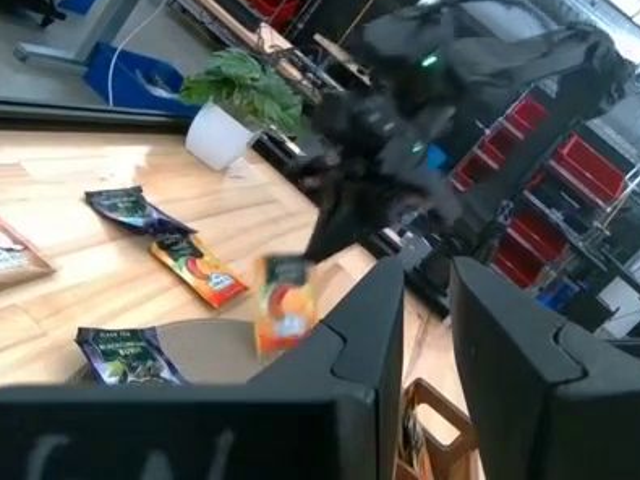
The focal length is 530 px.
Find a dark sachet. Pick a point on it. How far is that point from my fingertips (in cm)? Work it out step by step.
Where the fingertips would meet: at (428, 285), depth ≈ 11.0 cm
Dark sachet: at (122, 205), depth ≈ 43.6 cm
Forward = object depth − fingertip depth = 43.6 − 11.0 = 32.6 cm
Right of the fingertips ≈ -22.5 cm
Down from the fingertips ≈ -0.9 cm
Total distance = √(forward² + right² + down²) = √(32.6² + (-22.5)² + (-0.9)²) = 39.6 cm
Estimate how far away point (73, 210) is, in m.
0.393
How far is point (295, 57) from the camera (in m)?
2.356
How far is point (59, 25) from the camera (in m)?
2.983
